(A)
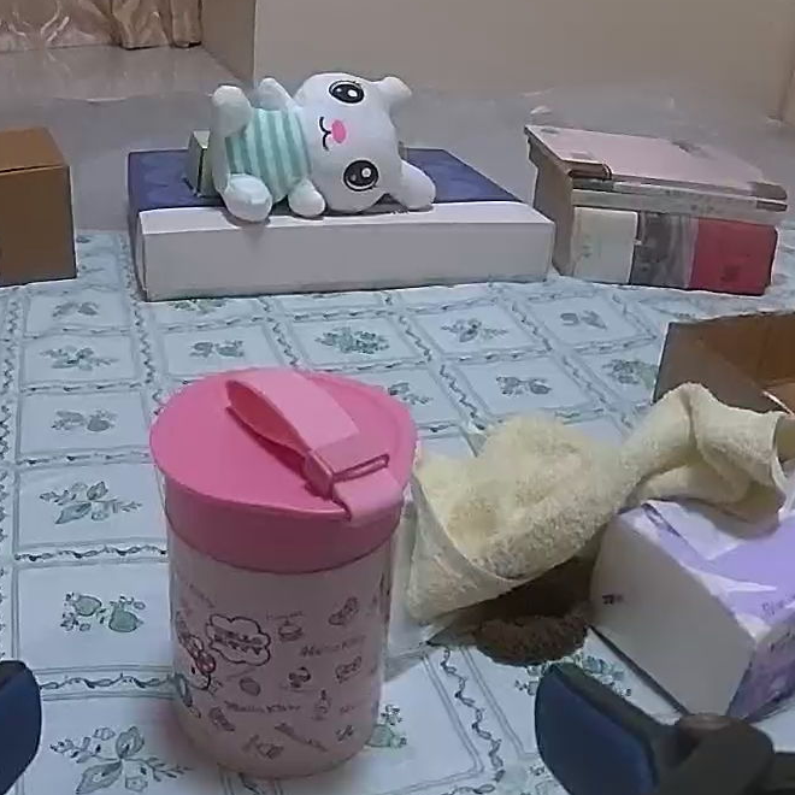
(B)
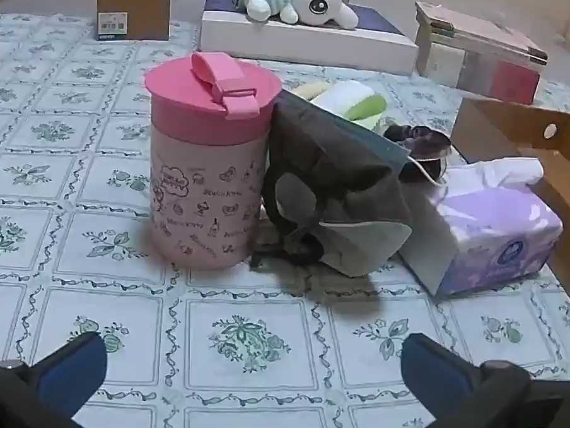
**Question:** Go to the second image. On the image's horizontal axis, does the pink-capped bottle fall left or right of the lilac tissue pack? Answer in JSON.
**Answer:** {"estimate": "left"}

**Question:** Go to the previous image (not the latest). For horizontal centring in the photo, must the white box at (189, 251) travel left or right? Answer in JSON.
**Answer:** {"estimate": "right"}

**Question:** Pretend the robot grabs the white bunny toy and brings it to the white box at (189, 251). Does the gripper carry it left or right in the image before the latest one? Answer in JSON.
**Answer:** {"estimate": "left"}

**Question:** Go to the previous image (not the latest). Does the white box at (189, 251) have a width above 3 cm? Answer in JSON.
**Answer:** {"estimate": true}

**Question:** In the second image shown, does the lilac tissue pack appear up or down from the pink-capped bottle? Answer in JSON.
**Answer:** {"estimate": "down"}

